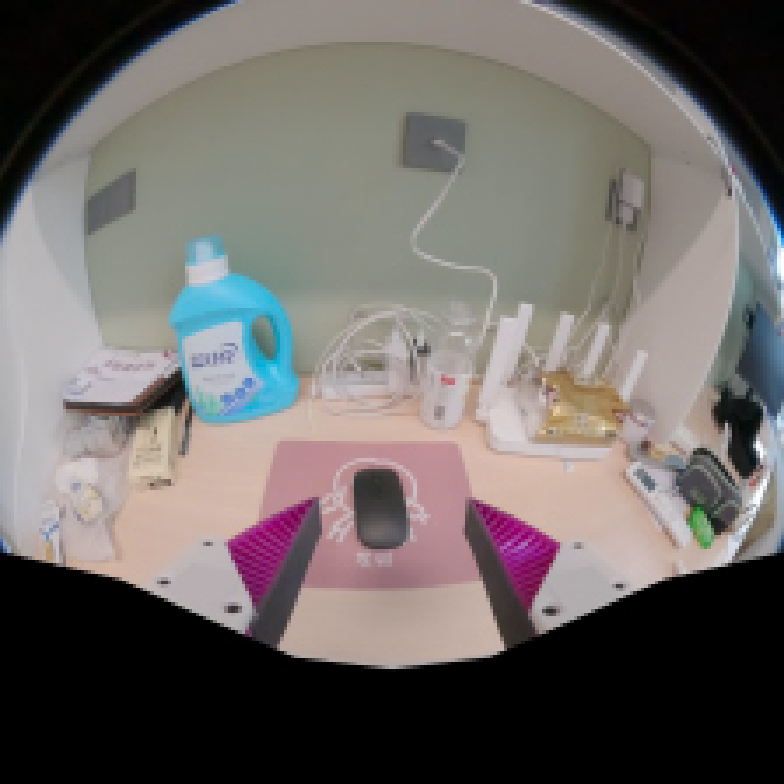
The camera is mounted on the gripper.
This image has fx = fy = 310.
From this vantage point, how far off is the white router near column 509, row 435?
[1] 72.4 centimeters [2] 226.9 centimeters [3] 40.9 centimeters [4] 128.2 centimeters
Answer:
3
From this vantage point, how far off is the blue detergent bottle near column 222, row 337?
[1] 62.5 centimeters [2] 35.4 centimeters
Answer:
2
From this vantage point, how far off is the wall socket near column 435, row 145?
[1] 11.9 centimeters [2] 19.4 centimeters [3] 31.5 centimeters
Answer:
3
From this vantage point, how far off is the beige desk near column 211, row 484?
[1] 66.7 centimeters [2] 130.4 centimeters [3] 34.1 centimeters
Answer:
3
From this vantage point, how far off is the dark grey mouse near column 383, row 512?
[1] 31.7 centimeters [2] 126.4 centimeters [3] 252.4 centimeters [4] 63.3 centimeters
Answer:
1
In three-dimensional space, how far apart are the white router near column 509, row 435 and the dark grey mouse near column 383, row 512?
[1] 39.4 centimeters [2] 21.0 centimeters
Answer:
2
